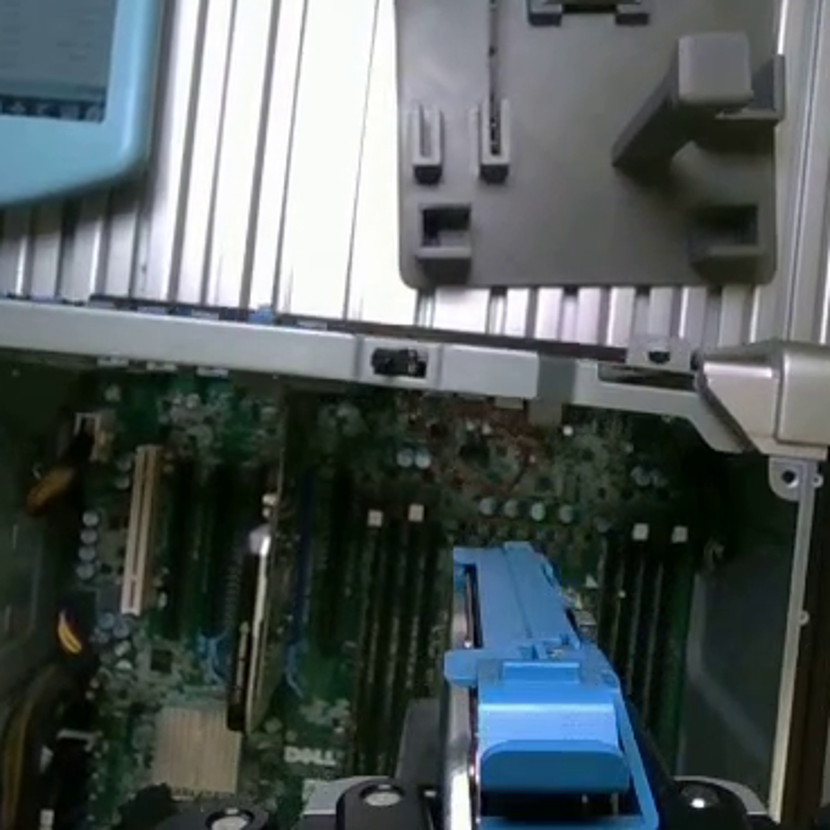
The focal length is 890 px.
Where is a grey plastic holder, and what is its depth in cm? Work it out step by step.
Position in the image: (592, 73)
Edge pixels: (399, 86), (783, 79)
Span in the image = √((783 − 399)² + (86 − 79)²) = 384 px
True span ≈ 19.9 cm
Distance = focal length × true span / span in the image = 890 × 19.9 / 384 = 46.1 cm
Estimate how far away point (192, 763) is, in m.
0.46
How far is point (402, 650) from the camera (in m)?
0.47
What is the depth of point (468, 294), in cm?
48.8
